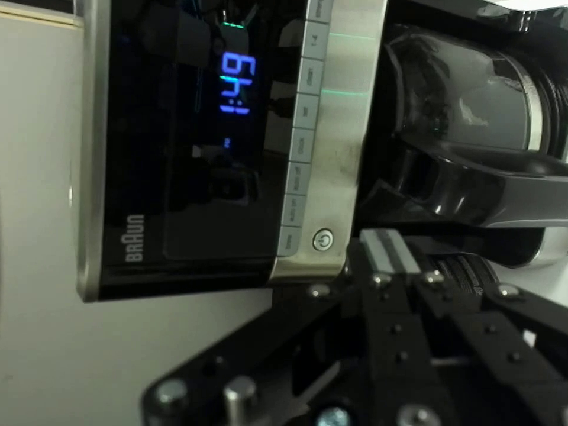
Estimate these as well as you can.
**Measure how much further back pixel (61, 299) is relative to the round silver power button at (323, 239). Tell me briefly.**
About 18.5 centimeters.

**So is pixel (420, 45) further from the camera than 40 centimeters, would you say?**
No

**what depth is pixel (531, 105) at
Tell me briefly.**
Estimated at 29.4 centimeters.

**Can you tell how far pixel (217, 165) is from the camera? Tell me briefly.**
Around 20.1 centimeters.

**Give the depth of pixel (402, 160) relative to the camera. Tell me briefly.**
It's about 24.2 centimeters away.

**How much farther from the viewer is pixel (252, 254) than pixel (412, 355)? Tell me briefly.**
Depth difference is 13.0 centimeters.

